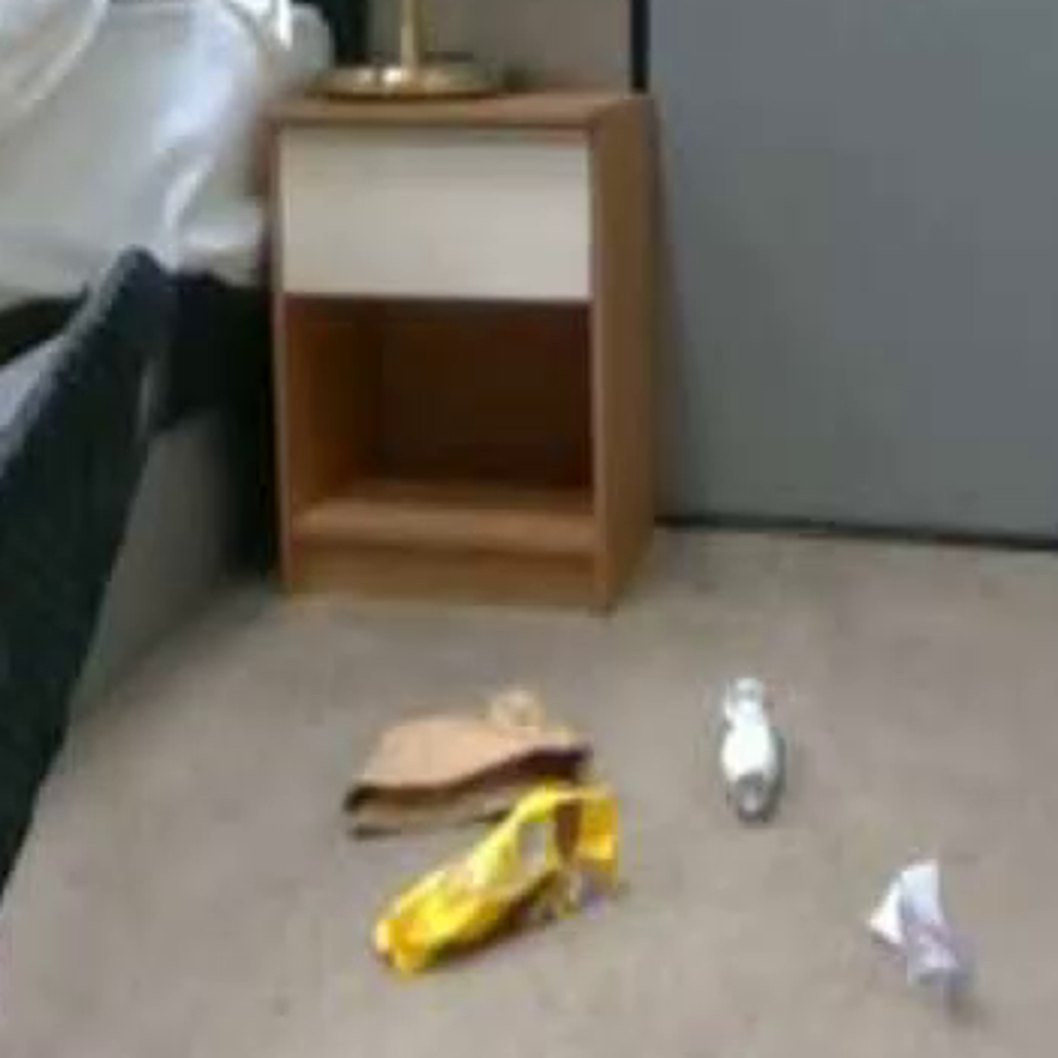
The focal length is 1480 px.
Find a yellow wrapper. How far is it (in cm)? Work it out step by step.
Pixel: (544, 857)
Edge pixels: (380, 956), (616, 811)
Apparent span = √((616 - 380)² + (956 - 811)²) = 277 px
Real span ≈ 19.1 cm
Depth = focal length · real span / apparent span = 1480 · 19.1 / 277 = 102.1 cm
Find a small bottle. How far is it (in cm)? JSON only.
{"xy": [746, 706], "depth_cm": 128.5}
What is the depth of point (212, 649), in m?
1.549
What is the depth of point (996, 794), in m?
1.266
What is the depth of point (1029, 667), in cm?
150.3
